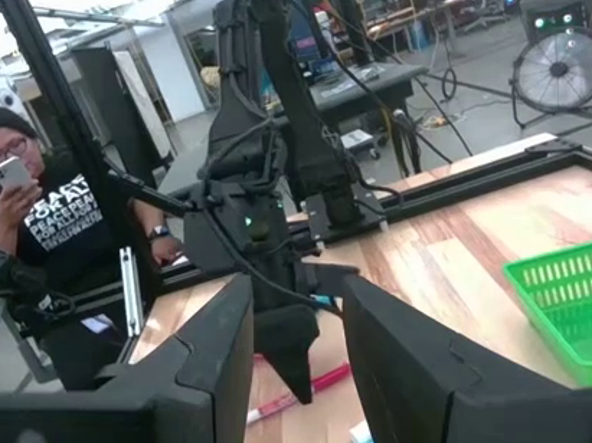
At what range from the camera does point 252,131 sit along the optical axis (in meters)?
0.45

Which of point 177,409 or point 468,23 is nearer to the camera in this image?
point 177,409

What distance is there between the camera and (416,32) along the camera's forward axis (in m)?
4.77

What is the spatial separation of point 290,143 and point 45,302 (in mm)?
560

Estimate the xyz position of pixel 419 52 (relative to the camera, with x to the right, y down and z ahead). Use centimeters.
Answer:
(125.0, -172.8, 484.1)

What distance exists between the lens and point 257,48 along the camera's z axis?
1.652ft

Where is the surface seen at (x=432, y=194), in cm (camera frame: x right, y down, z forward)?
(22.2, -4.4, 79.0)

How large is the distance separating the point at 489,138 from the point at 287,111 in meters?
3.00

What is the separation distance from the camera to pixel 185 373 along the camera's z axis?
0.06 meters

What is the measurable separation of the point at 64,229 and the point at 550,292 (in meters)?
1.29

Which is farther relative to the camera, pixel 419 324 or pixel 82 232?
pixel 82 232

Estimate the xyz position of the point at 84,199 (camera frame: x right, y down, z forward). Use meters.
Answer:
(-0.669, -0.071, 1.414)

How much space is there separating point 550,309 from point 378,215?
1.079 feet

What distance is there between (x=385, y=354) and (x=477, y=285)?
52.6cm

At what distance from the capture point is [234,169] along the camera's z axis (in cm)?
44.4

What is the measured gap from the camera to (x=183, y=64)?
4.53 metres

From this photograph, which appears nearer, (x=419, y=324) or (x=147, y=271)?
(x=419, y=324)

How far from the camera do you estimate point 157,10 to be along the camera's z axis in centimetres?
445.2

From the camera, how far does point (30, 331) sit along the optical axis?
0.83 metres

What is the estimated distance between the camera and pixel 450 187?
2.619ft

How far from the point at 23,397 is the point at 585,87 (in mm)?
3809

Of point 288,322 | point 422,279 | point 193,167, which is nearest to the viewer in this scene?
point 288,322

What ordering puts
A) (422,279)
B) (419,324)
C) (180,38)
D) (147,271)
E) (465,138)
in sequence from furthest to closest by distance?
1. (180,38)
2. (465,138)
3. (147,271)
4. (422,279)
5. (419,324)
